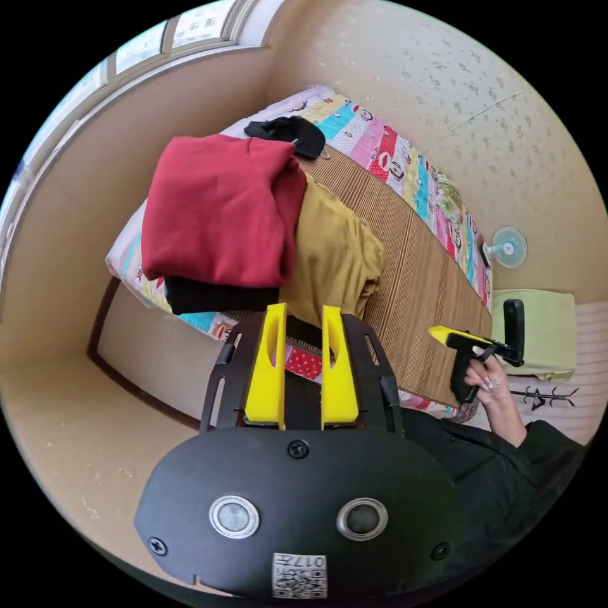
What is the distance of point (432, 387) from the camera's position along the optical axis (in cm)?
88.2

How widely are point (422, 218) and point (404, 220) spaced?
9.04 inches

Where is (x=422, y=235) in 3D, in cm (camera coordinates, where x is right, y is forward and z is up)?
(73.3, 93.7, 47.7)

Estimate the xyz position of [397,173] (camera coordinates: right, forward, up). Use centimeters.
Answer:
(61.5, 91.4, 93.3)

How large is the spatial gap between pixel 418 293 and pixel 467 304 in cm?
73.1

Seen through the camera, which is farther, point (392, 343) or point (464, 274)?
point (464, 274)

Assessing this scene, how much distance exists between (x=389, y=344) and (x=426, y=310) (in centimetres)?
36.0

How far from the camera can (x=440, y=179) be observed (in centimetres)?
112.2

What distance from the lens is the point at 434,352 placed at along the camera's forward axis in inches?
35.19

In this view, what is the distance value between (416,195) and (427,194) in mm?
224

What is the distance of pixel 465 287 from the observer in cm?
112.1

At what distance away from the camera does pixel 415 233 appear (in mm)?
910

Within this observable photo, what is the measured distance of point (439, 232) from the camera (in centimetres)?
105.6

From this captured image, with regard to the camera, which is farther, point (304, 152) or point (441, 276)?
point (441, 276)

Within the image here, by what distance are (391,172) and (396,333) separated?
1.030 metres

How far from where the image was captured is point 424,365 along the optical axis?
854mm

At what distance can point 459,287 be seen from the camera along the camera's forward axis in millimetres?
1071

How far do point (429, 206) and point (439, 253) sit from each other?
0.408m

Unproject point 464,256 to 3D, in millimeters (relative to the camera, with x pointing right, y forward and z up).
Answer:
(1407, 1181, 484)

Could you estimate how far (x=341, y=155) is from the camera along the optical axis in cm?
75.5
